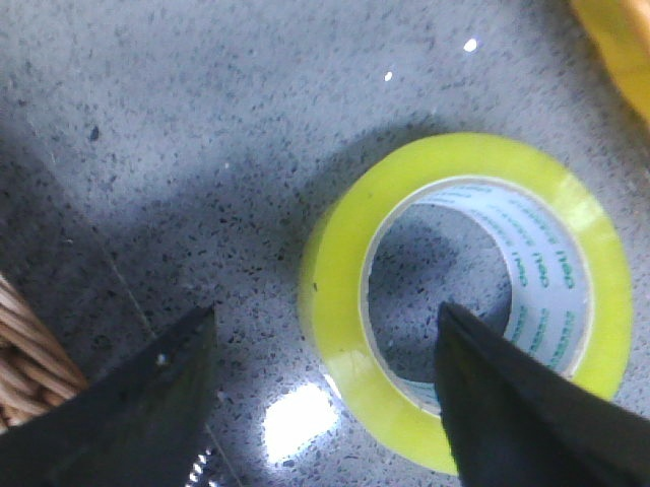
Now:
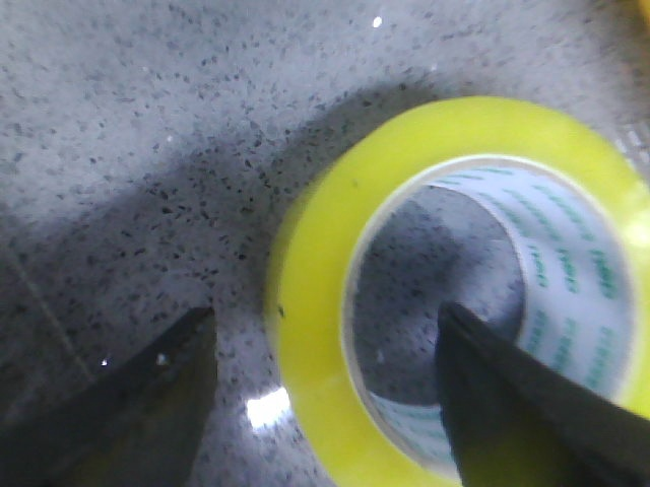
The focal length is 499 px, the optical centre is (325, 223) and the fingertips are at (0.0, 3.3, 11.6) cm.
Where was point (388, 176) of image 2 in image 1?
[395, 189]
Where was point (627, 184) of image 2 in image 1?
[579, 197]
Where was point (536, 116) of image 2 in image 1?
[510, 147]
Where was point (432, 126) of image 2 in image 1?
[426, 153]
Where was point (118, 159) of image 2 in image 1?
[187, 181]
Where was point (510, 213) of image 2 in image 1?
[496, 226]
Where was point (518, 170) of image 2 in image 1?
[495, 188]
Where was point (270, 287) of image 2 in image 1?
[302, 282]
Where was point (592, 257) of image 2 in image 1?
[557, 256]
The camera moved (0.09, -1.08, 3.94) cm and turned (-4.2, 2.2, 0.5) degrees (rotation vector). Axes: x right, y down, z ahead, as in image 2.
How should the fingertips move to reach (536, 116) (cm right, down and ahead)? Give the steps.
Same point in image 1: (510, 147)
Lens distortion: small
With the camera's turn undone = (510, 147) rotated by (4.2, -2.2, -0.5) degrees = (490, 109)
Parallax in x = 490 − 536 = -46 px
Pixels from centre = 490 − 325 = 165 px
Depth = (focal length × move right − pixels from centre × move ahead) ÷ parallax = (499 × 0.09 − 165 × 3.94) ÷ (-46) = (44.91 − 650.1) ÷ (-46) = -605.19 ÷ (-46) = 13.2 cm
Right of the camera = (x − centre x) × depth ÷ focal length = (536 − 325) × 13.2 ÷ 499 = 5.6 cm
Down from the camera = (y − centre y) × depth ÷ focal length = (116 − 223) × 13.2 ÷ 499 = -2.8 cm
From the fingertips = (right, down, depth) − fingertips = (5.6, -2.8, 13.2) − (0.0, 3.3, 11.6) = (5.6, -6.1, 1.6) cm
Between the fingers? no
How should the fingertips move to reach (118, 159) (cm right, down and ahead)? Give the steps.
Same point in image 1: (187, 181)
Lens distortion: small
With the camera's turn undone = (187, 181) rotated by (4.2, -2.2, -0.5) degrees = (164, 144)
Parallax in x = 164 − 118 = 46 px
Pixels from centre = 164 − 325 = -161 px
Depth = (focal length × move right − pixels from centre × move ahead) ÷ parallax = (499 × 0.09 − (-161) × 3.94) ÷ 46 = (44.91 − (-634.34)) ÷ 46 = 679.25 ÷ 46 = 14.8 cm
Right of the camera = (x − centre x) × depth ÷ focal length = (118 − 325) × 14.8 ÷ 499 = -6.1 cm
Down from the camera = (y − centre y) × depth ÷ focal length = (159 − 223) × 14.8 ÷ 499 = -1.9 cm
From the fingertips = (right, down, depth) − fingertips = (-6.1, -1.9, 14.8) − (0.0, 3.3, 11.6) = (-6.1, -5.2, 3.2) cm
Between the fingers? no
